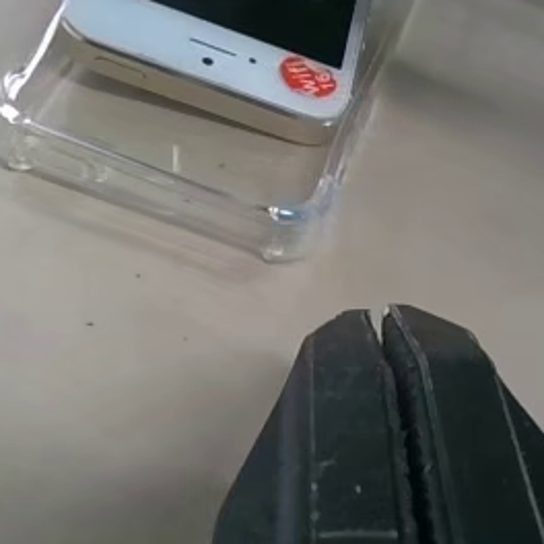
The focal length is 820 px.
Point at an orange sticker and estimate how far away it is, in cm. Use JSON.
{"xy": [308, 79], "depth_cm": 14.9}
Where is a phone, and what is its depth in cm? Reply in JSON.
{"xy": [165, 17], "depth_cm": 14.9}
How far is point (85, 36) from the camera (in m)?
0.143
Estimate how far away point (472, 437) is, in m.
0.067
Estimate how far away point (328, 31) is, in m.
0.157
